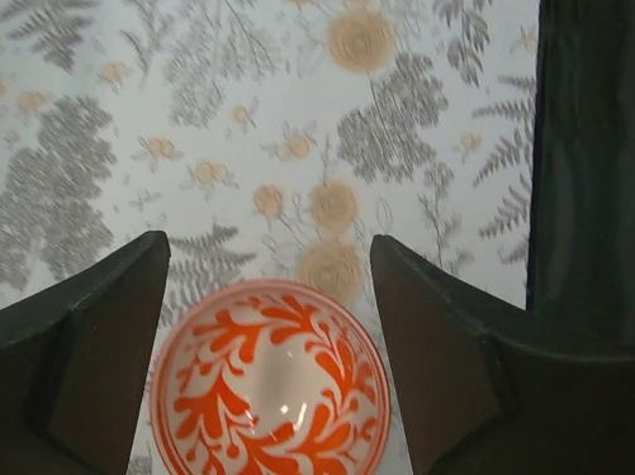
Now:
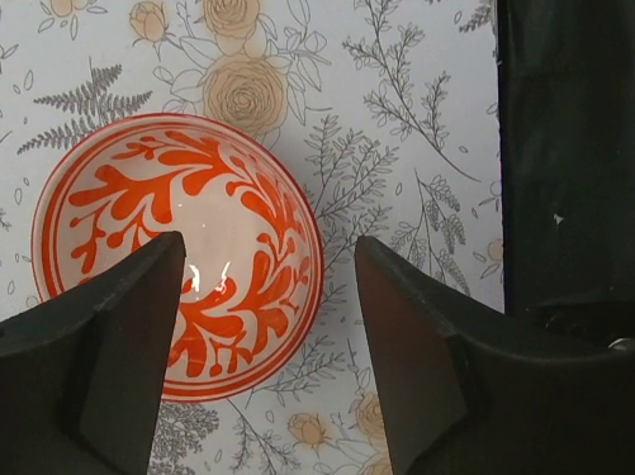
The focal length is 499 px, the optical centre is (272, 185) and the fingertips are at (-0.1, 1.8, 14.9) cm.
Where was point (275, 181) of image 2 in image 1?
[358, 350]
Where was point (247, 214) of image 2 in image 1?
[318, 370]
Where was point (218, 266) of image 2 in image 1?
[282, 410]
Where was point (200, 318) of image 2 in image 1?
[260, 454]
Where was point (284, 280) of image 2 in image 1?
[342, 433]
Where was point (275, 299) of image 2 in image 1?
[333, 449]
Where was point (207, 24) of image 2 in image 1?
[313, 214]
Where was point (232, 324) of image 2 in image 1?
[288, 465]
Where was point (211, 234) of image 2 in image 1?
[281, 382]
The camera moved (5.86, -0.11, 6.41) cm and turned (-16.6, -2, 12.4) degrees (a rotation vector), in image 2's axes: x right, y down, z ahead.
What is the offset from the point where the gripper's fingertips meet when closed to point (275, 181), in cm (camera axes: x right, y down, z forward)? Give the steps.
Same point in image 1: (358, 350)
Lens distortion: small
Corrected for the turn = (358, 350) rotated by (16.6, 2, -12.4) degrees = (389, 179)
Disparity in x = 389 − 275 = 114 px
Pixels from centre = 389 − 272 = 117 px
Depth = (focal length × move right − pixels from centre × move ahead) / disparity = (499 × 5.86 − 117 × 6.41) / 114 = (2924.14 − 749.97) / 114 = 2174.17 / 114 = 19.1 cm
Right of the camera = (x − centre x) × depth / focal length = (275 − 272) × 19.1 / 499 = 0.1 cm
Down from the camera = (y − centre y) × depth / focal length = (181 − 185) × 19.1 / 499 = -0.2 cm
Offset = (right, down, depth) − fingertips = (0.1, -0.2, 19.1) − (-0.1, 1.8, 14.9) = (0.2, -2.0, 4.2) cm
Between the fingers? no
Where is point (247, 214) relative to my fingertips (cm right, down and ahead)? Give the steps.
Same point in image 1: (318, 370)
Lens distortion: small
Corrected for the turn = (318, 370) rotated by (16.6, 2, -12.4) degrees = (354, 204)
Disparity in x = 354 − 247 = 107 px
Pixels from centre = 354 − 272 = 82 px
Depth = (focal length × move right − pixels from centre × move ahead) / disparity = (499 × 5.86 − 82 × 6.41) / 107 = (2924.14 − 525.62) / 107 = 2398.52 / 107 = 22.4 cm
Right of the camera = (x − centre x) × depth / focal length = (247 − 272) × 22.4 / 499 = -1.1 cm
Down from the camera = (y − centre y) × depth / focal length = (214 − 185) × 22.4 / 499 = 1.3 cm
Offset = (right, down, depth) − fingertips = (-1.1, 1.3, 22.4) − (-0.1, 1.8, 14.9) = (-1.0, -0.5, 7.5) cm
Between the fingers? no
